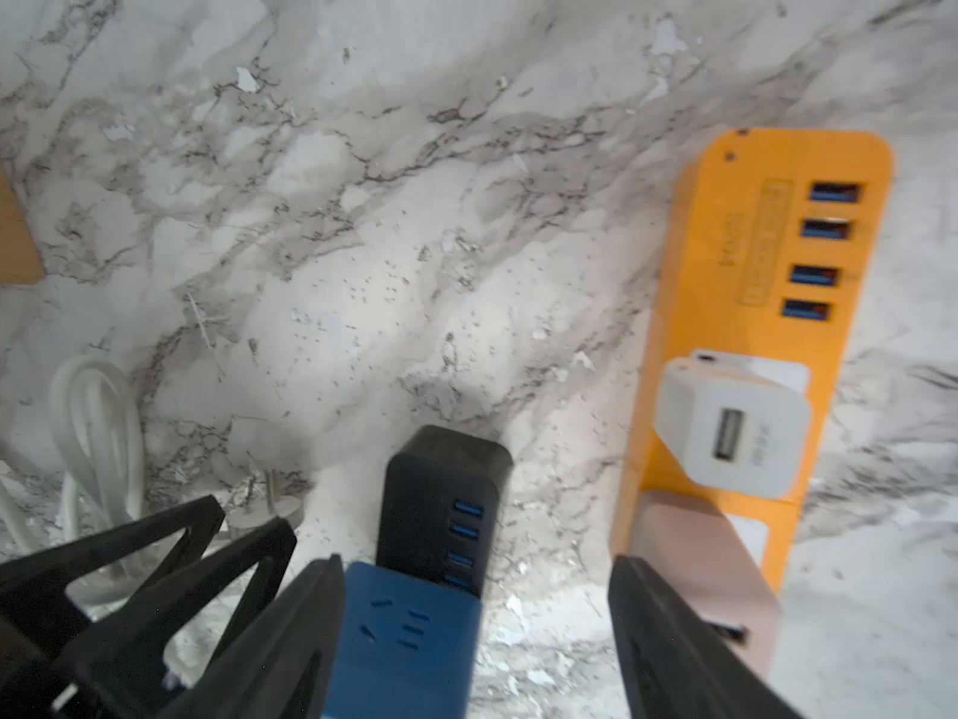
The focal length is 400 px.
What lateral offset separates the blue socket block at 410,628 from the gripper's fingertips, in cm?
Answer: left 2.0 cm
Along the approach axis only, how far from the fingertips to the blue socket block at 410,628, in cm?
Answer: ~2.5 cm
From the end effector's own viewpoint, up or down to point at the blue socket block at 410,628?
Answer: down
